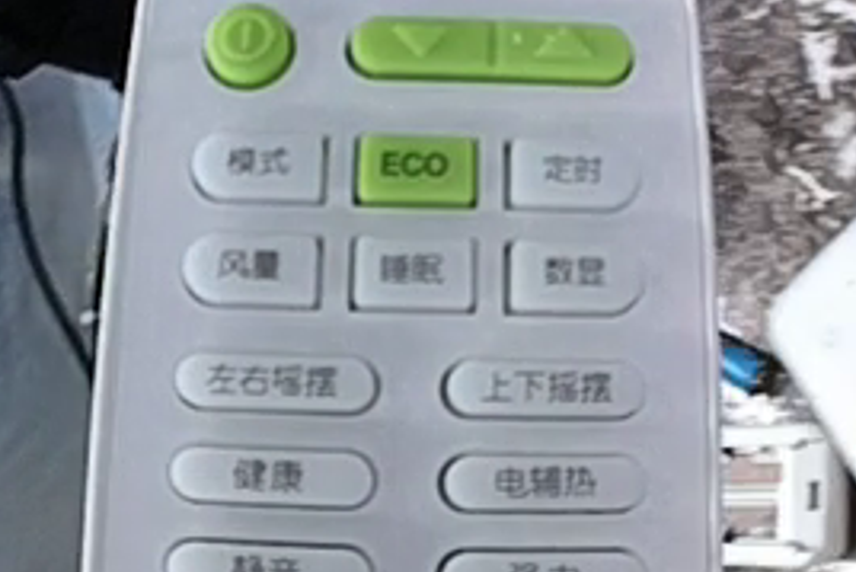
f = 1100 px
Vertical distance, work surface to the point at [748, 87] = 0.0 in
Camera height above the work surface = 10.2 in
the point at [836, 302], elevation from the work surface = 0.7 in
